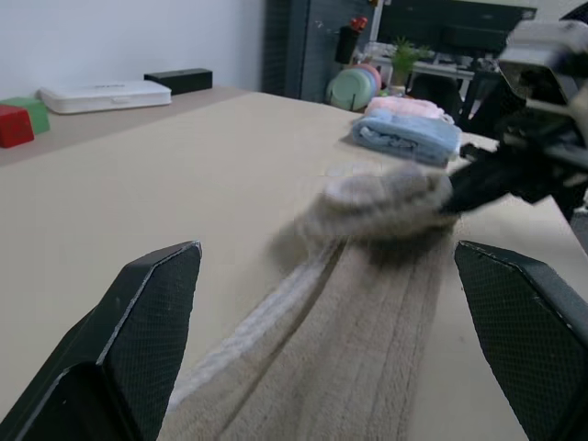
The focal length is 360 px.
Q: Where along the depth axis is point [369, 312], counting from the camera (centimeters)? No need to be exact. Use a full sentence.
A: Point [369, 312] appears at a camera distance of 23 cm.
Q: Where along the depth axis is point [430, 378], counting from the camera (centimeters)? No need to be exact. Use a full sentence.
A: Point [430, 378] appears at a camera distance of 20 cm.
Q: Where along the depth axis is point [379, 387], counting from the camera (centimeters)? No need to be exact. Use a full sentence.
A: Point [379, 387] appears at a camera distance of 19 cm.
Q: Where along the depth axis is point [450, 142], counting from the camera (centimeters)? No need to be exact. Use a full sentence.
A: Point [450, 142] appears at a camera distance of 53 cm.
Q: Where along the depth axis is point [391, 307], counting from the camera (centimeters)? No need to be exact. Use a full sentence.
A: Point [391, 307] appears at a camera distance of 24 cm.
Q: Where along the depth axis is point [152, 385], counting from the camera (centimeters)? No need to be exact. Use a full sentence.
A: Point [152, 385] appears at a camera distance of 7 cm.
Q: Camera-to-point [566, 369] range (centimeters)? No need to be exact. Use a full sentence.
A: Measured from the camera, point [566, 369] is 6 cm away.
